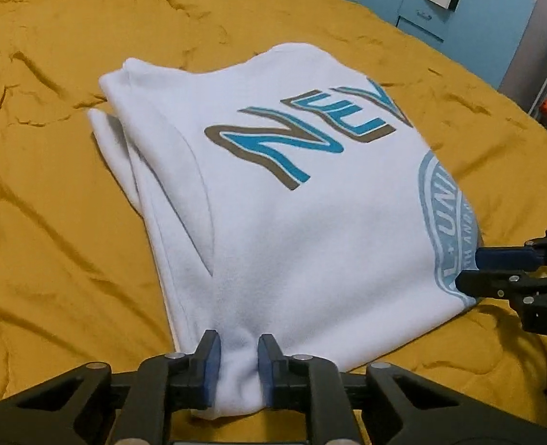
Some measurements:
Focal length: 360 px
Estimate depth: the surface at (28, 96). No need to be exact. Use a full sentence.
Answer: Looking through the camera, the surface at (28, 96) is about 30 centimeters away.
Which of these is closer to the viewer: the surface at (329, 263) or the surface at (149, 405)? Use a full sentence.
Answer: The nearer to the camera, of the surface at (329, 263) and the surface at (149, 405), is the surface at (149, 405).
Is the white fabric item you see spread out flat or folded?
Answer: Folded
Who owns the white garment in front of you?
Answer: I can't tell who owns it from the photo.
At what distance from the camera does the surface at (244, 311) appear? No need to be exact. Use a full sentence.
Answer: The range from the camera to the surface at (244, 311) is 15 centimeters.
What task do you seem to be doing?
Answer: I seem to be folding or handling a piece of clothing on a yellow cloth surface.
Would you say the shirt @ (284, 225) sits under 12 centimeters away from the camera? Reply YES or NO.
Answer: NO
